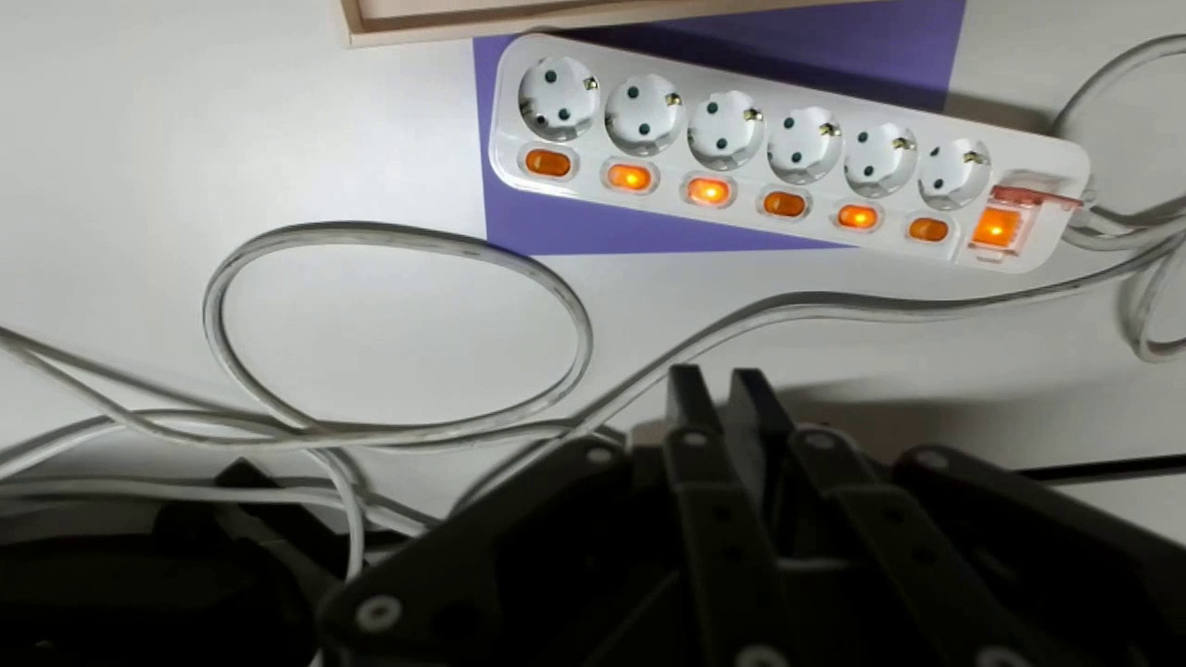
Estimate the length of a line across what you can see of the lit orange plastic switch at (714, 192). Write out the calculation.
True size: about 2.4 cm
Edge pixels: (686, 189), (731, 194)
Size in the image = sqrt((731 - 686)^2 + (194 - 189)^2) = 45 px
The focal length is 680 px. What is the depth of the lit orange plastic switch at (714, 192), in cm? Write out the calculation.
Distance from the camera = focal length * true size / size in the image = 680 * 2.4 / 45 = 36.3 cm
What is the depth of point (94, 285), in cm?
38.5
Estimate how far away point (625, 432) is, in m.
0.458
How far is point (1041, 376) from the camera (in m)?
0.473
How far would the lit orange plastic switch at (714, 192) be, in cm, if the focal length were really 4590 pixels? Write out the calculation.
Distance from the camera = focal length * true size / size in the image = 4590 * 2.4 / 45 = 244.8 cm
